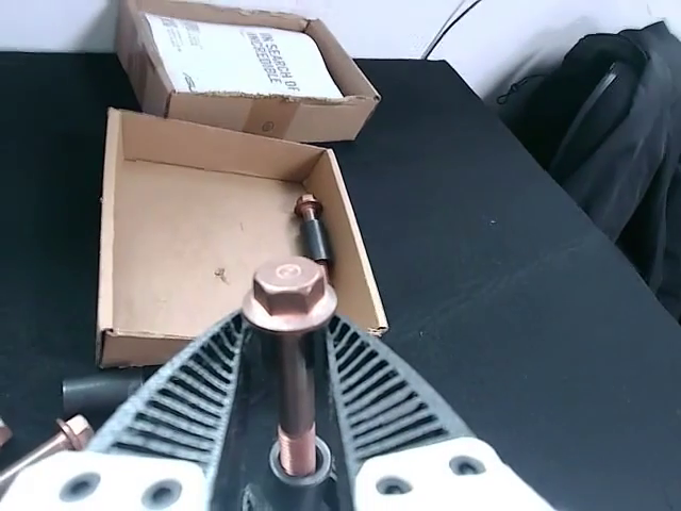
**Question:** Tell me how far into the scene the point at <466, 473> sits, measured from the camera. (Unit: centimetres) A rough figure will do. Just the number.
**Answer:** 8

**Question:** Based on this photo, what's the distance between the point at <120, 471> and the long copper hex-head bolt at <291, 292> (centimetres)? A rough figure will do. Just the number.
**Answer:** 5

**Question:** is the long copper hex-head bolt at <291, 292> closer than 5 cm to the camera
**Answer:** no

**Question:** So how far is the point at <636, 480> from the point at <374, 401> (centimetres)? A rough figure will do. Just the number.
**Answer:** 33

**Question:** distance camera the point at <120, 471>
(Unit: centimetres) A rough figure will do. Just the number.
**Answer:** 7

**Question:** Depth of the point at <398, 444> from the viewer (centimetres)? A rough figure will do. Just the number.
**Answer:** 9

